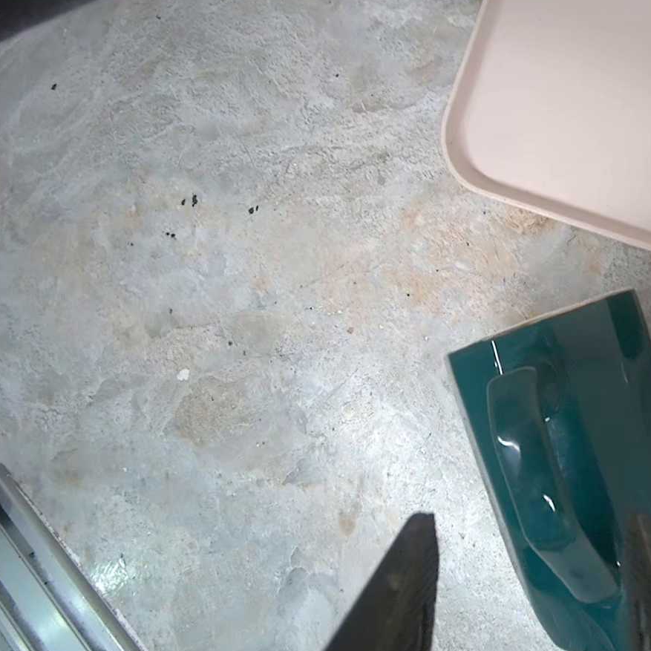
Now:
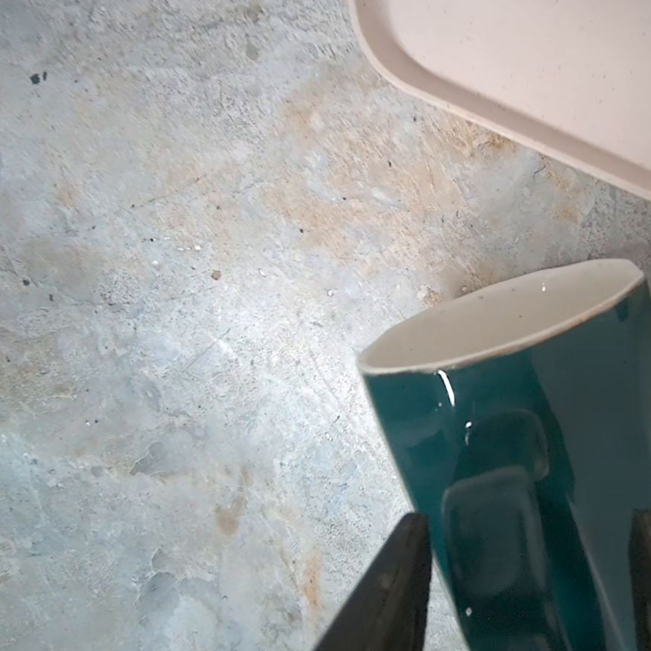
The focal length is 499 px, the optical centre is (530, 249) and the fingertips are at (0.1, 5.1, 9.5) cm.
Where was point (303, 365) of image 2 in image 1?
[406, 394]
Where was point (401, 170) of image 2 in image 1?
[475, 247]
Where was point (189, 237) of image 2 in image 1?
[335, 304]
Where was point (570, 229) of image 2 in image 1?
[596, 279]
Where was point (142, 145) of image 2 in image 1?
[310, 246]
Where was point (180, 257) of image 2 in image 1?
[328, 319]
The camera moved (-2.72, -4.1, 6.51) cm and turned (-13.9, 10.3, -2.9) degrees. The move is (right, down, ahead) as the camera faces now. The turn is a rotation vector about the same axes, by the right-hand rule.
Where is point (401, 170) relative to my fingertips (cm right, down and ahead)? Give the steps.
In image 1: (475, 247)
Lens distortion: small, but non-square pixels can throw off triangulation
Depth by eye ≈ 19.7 cm
Right of the camera ≈ -5.1 cm
Down from the camera ≈ -2.9 cm
Offset = (right, down, depth) - fingertips = (-5.1, -2.9, 19.7) - (0.1, 5.1, 9.5) = (-5.2, -8.0, 10.2) cm
If I closed now, would that point be between the fingertips? no
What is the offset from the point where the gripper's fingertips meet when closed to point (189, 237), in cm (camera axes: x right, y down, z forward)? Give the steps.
In image 1: (335, 304)
Lens distortion: small, but non-square pixels can throw off triangulation
Depth by eye ≈ 20.5 cm
Right of the camera = (x - centre x) × depth / focal length = (189 - 530) × 20.5 / 499 = -14.0 cm
Down from the camera = (y - centre y) × depth / focal length = (237 - 249) × 20.5 / 499 = -0.5 cm
Offset = (right, down, depth) - fingertips = (-14.0, -0.5, 20.5) - (0.1, 5.1, 9.5) = (-14.1, -5.6, 11.0) cm
If I closed now, would that point be between the fingertips? no
